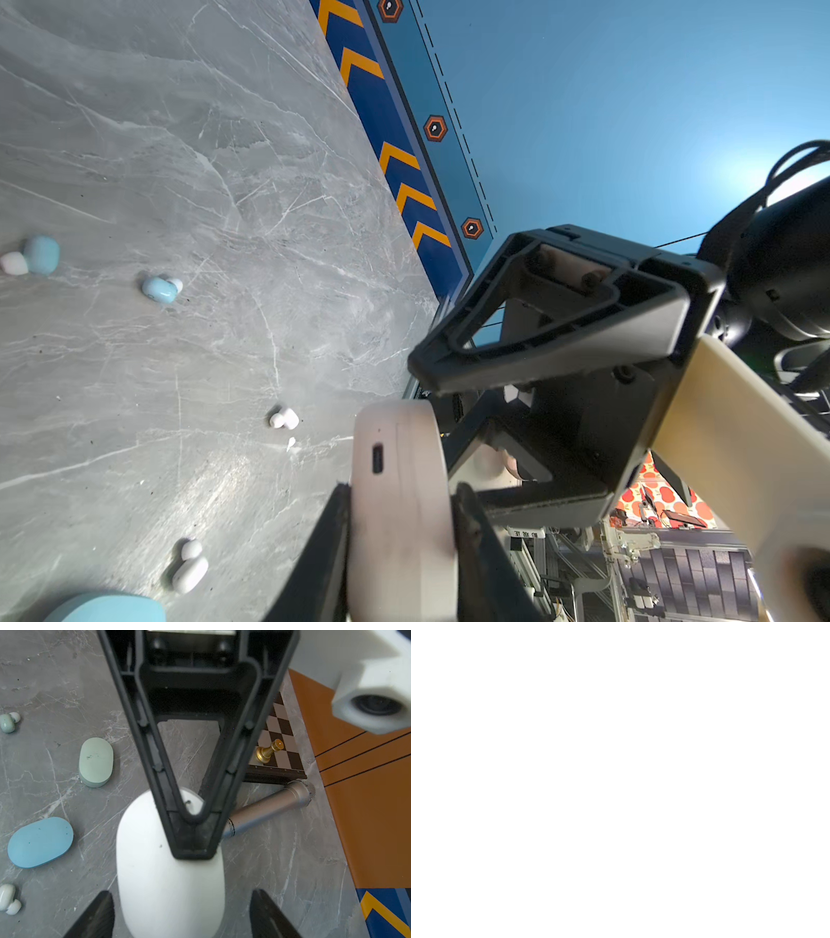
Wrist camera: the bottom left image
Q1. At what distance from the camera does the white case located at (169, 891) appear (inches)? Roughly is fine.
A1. 3 in

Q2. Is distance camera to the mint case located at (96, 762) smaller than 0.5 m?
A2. Yes

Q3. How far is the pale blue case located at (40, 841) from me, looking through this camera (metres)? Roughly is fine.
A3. 0.23 m

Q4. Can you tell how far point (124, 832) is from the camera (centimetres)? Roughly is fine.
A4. 9 cm

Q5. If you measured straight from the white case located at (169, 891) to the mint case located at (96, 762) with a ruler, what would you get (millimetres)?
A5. 242 mm

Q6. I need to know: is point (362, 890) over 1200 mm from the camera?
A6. No

